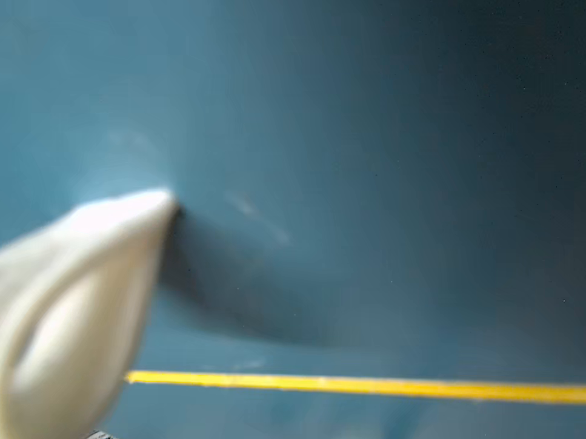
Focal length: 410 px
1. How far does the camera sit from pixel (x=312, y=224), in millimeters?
43 millimeters
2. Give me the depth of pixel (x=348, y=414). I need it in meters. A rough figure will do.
0.07 meters
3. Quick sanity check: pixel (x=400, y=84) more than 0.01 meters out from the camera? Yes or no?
yes
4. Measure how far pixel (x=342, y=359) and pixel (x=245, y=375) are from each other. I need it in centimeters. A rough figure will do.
2 centimeters
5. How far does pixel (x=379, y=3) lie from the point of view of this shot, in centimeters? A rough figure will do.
3 centimeters
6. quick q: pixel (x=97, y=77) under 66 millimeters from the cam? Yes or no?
yes
